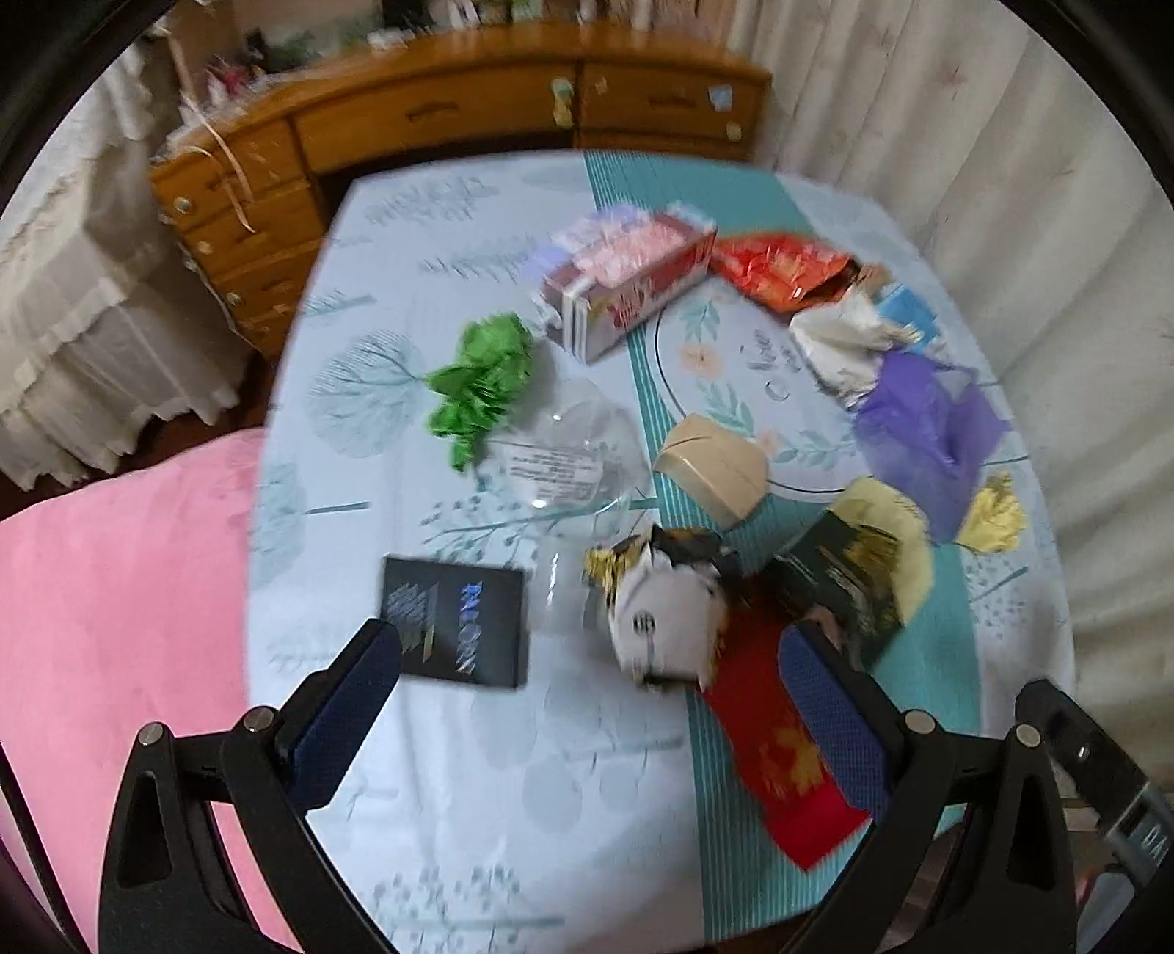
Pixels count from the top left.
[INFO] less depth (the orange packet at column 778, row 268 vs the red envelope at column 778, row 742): red envelope
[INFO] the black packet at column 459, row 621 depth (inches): 8.1
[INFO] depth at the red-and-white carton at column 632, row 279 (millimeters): 239
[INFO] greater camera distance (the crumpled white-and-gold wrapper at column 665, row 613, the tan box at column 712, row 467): tan box
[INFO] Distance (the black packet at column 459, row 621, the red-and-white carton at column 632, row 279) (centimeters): 20.6
